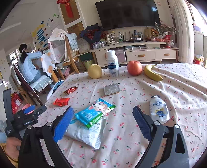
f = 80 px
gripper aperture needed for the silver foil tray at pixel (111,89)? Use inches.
2.6 in

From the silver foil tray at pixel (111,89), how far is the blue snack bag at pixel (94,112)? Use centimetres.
13.6 cm

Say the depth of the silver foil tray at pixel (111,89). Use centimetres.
32.7 cm

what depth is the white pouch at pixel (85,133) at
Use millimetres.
184 mm

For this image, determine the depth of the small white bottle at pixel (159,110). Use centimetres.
18.0 cm

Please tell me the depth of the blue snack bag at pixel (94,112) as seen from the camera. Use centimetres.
22.6 cm

